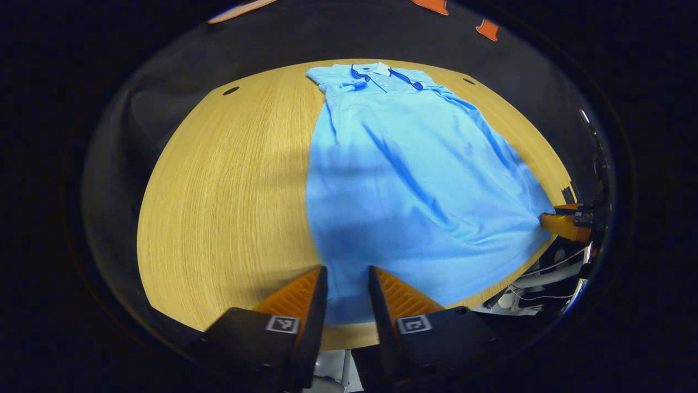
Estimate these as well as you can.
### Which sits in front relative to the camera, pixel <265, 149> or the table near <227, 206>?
table near <227, 206>

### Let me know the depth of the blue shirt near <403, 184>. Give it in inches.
7.4

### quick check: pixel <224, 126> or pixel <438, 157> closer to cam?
pixel <438, 157>

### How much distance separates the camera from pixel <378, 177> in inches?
7.6

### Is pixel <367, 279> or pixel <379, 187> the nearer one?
pixel <367, 279>

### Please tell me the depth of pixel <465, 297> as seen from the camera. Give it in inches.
5.0

